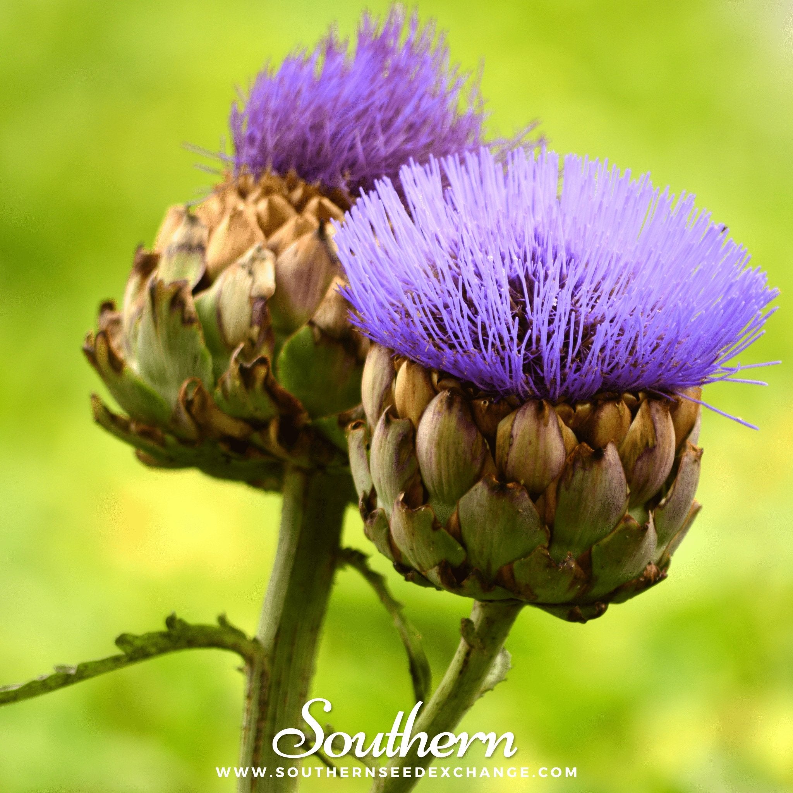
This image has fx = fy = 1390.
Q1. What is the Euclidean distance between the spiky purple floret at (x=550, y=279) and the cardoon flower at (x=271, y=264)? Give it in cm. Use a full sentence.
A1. The segment joining the spiky purple floret at (x=550, y=279) and the cardoon flower at (x=271, y=264) has a length of 7.7 cm.

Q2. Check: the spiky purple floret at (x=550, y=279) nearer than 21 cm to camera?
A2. No

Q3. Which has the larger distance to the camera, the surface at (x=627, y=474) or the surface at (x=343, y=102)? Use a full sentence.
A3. Comparing how far the surface at (x=627, y=474) and the surface at (x=343, y=102) are from the camera, the farther is the surface at (x=343, y=102).

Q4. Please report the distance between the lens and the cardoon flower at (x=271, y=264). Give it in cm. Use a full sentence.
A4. The cardoon flower at (x=271, y=264) appears at a camera distance of 34.0 cm.

